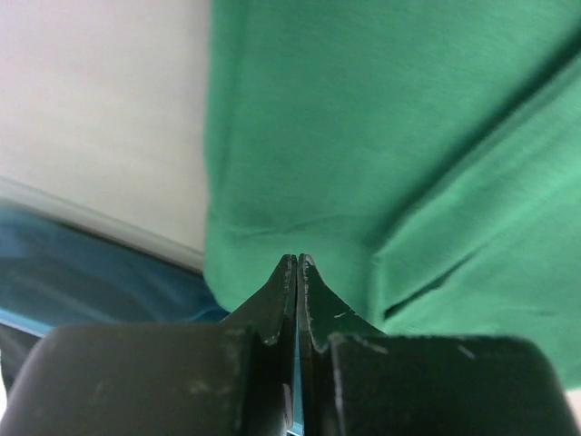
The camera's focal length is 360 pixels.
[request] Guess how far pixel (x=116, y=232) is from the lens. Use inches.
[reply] 9.5 inches
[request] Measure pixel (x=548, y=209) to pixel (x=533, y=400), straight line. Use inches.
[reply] 4.6 inches
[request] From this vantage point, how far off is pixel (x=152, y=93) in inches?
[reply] 5.5 inches
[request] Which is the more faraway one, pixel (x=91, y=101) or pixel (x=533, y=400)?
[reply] pixel (x=91, y=101)
